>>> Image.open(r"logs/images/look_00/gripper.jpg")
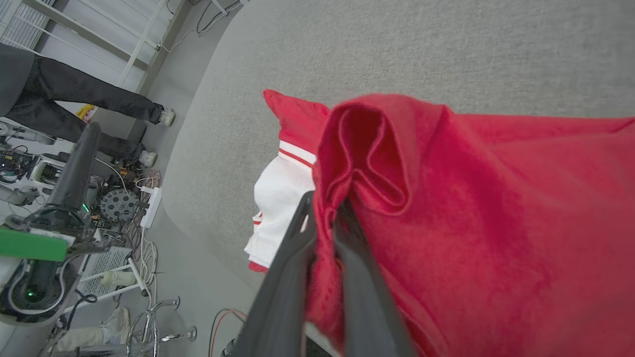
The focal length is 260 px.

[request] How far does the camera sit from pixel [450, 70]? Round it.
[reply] 19 centimetres
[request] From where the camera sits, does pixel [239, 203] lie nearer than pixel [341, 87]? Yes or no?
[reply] no
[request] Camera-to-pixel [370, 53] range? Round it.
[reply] 24 centimetres
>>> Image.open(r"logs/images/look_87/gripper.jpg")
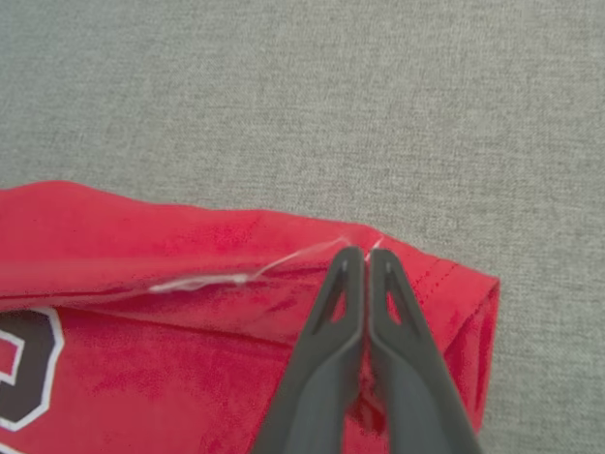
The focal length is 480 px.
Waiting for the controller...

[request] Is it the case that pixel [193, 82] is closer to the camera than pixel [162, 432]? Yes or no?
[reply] no
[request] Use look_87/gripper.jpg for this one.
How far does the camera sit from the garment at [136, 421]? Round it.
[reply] 16 centimetres
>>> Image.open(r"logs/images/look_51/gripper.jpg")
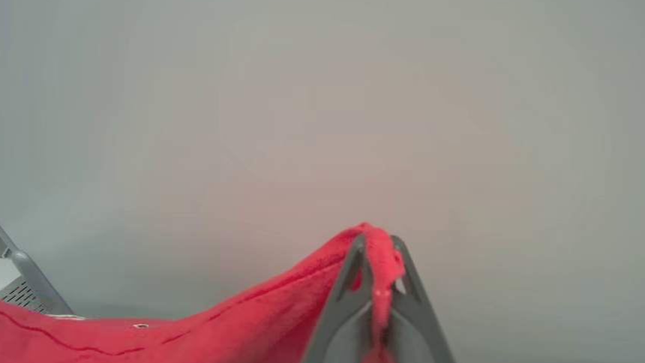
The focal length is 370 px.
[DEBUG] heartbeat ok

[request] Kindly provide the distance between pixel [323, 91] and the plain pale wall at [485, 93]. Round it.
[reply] 12 centimetres
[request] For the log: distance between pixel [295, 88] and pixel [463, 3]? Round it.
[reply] 13 centimetres
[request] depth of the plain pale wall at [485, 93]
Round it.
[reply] 25 centimetres
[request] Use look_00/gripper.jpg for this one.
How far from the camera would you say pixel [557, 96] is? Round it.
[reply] 14 centimetres
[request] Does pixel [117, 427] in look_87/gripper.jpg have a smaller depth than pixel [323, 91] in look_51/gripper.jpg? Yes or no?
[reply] yes
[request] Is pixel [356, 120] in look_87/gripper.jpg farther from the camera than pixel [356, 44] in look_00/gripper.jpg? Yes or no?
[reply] no
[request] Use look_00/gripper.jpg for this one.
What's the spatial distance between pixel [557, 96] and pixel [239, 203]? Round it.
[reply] 31 centimetres
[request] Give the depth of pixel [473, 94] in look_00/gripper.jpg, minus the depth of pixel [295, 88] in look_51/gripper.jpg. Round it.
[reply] -13 centimetres
